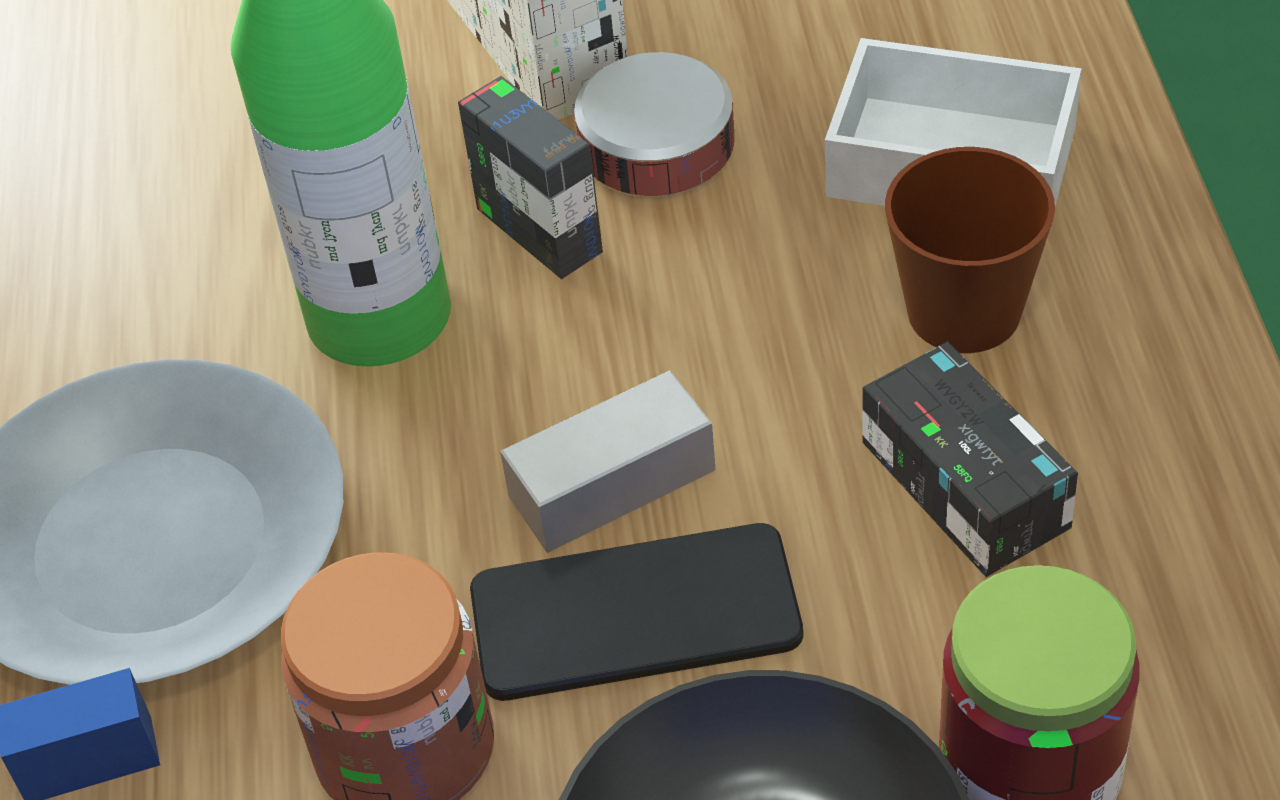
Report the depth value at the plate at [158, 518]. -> The z-distance from the camera to the plate at [158, 518] is 1100 mm.
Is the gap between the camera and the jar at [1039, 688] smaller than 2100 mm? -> Yep.
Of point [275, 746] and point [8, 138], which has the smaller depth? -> When point [275, 746] and point [8, 138] are compared by distance to the camera, the closer is point [275, 746].
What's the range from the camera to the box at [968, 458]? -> The photo places the box at [968, 458] at a depth of 1038 mm.
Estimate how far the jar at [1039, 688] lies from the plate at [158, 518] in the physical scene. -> distance from the plate at [158, 518] to the jar at [1039, 688] is roughly 445 mm
